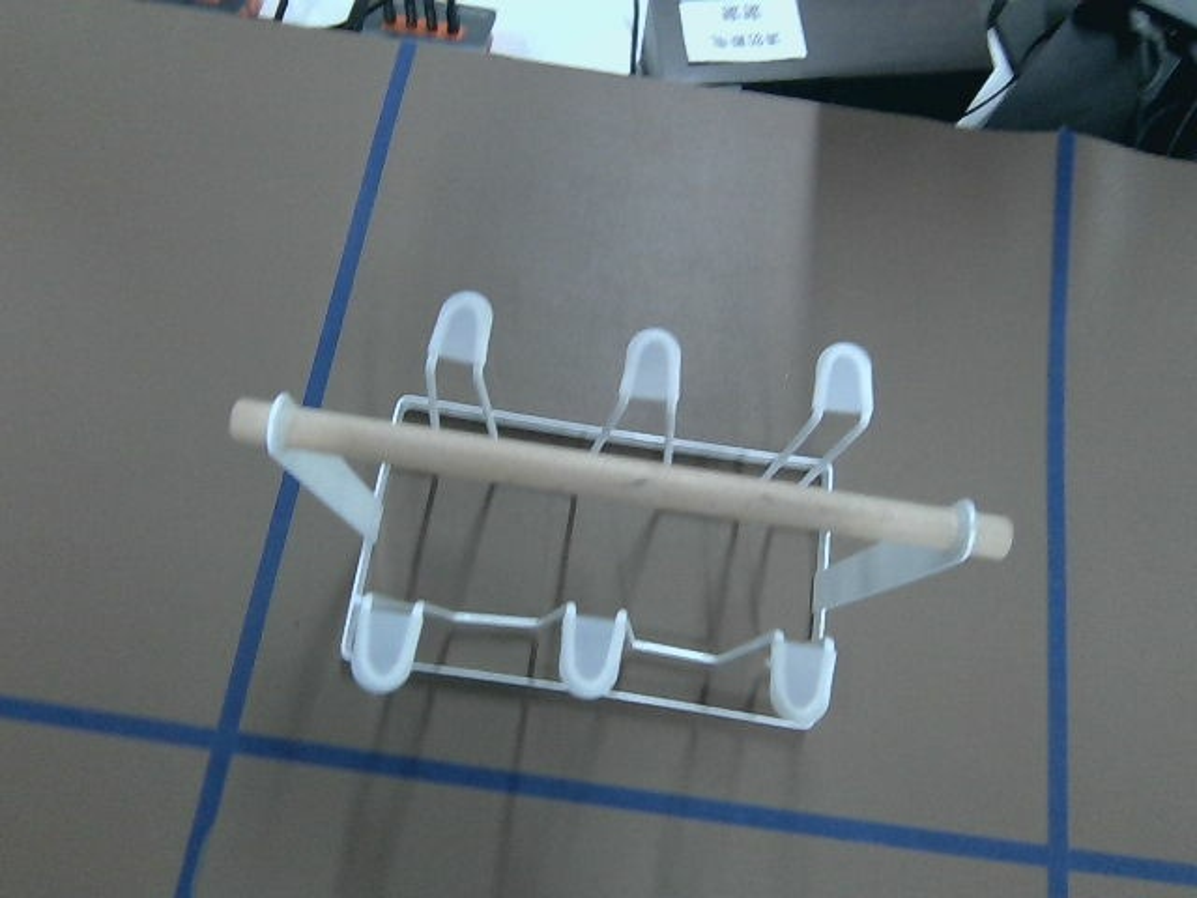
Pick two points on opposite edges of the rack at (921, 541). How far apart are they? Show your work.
True size: about 24.2 cm
Opposite edges: (300, 482), (1010, 542)
Size in the image = sqrt((1010 - 300)^2 + (542 - 482)^2) = 713 px
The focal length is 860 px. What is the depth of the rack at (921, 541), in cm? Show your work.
Depth = focal length * true size / size in the image = 860 * 24.2 / 713 = 29.2 cm
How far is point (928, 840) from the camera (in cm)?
40.7
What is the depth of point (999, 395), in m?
0.47
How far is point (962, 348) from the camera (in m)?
0.48
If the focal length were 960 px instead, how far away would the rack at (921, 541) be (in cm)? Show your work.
Depth = focal length * true size / size in the image = 960 * 24.2 / 713 = 32.6 cm
